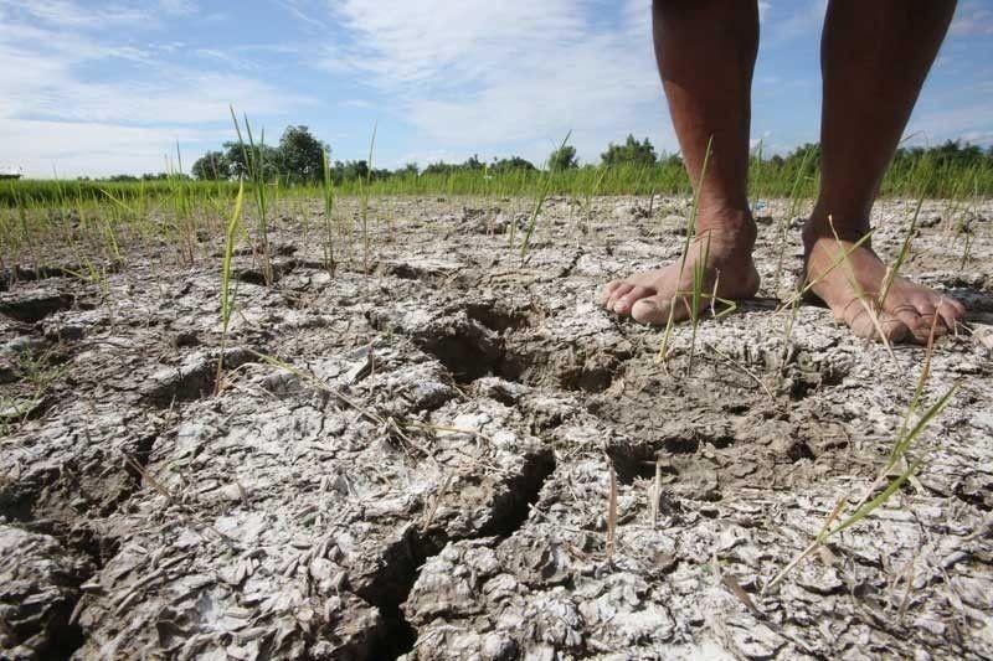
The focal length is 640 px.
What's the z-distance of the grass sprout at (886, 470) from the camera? approximately 53.4 cm
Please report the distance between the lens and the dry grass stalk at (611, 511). approximately 56.4 cm
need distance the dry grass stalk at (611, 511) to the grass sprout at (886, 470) approximately 23.1 cm
